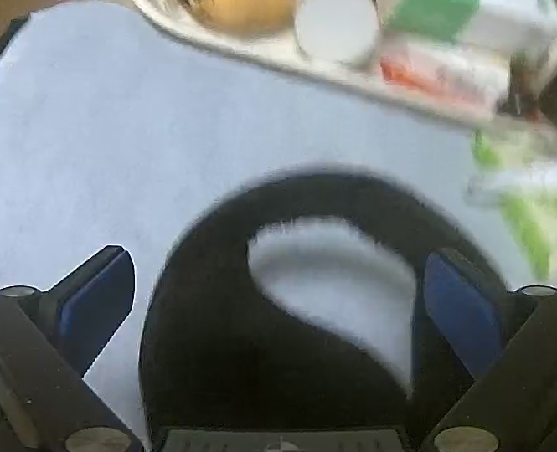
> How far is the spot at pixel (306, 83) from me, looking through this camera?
about 15.2in
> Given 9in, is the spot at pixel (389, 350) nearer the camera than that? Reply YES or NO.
NO
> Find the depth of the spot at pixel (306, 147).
about 14.0in
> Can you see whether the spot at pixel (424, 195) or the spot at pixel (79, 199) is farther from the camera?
the spot at pixel (424, 195)
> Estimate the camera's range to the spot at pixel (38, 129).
about 11.7in
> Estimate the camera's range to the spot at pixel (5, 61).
about 12.9in
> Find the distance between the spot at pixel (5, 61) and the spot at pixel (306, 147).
about 7.2in
